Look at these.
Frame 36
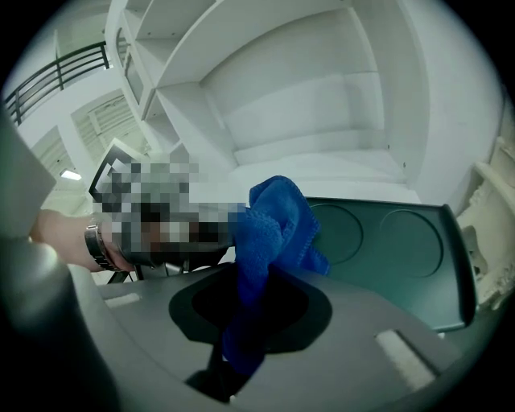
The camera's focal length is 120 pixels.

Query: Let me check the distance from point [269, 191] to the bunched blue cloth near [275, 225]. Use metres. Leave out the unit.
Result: 0.035
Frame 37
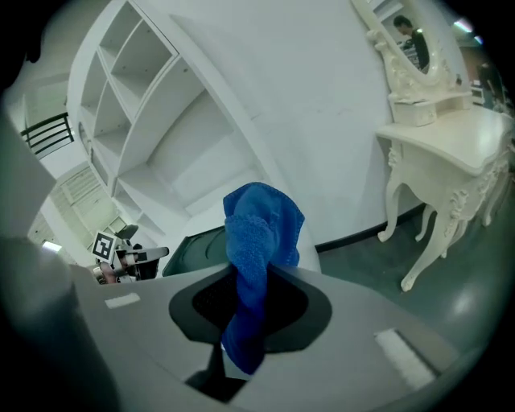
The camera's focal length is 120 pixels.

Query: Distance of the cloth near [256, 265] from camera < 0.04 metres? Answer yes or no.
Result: No
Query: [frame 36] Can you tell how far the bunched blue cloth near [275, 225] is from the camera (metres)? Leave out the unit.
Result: 0.092
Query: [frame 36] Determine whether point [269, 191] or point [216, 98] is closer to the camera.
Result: point [269, 191]
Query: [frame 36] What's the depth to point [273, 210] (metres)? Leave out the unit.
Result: 0.106
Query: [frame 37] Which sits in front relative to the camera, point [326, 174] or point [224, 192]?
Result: point [326, 174]
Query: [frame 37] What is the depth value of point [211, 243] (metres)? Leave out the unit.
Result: 0.260
